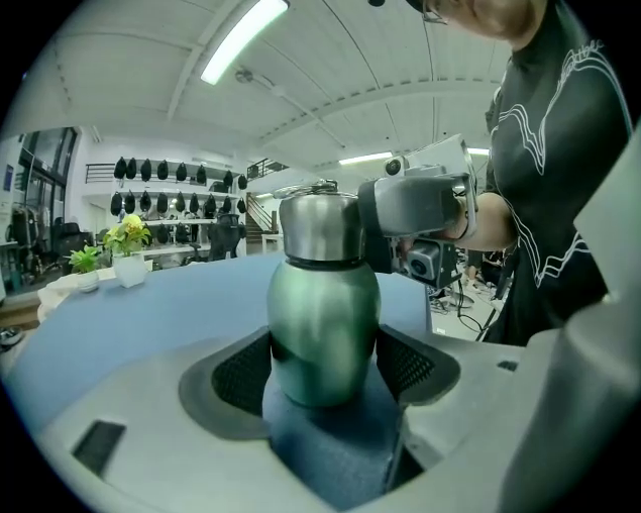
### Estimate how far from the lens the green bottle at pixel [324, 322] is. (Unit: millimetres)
It's 65 millimetres away.

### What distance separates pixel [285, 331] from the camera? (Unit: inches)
About 2.8 inches from the camera.

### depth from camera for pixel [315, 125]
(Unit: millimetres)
About 2311 millimetres from the camera.

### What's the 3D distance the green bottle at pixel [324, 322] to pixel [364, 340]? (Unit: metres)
I'd say 0.026 metres.

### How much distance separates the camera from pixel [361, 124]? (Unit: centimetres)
218.7 centimetres or so.

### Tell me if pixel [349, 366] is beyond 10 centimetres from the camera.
No.

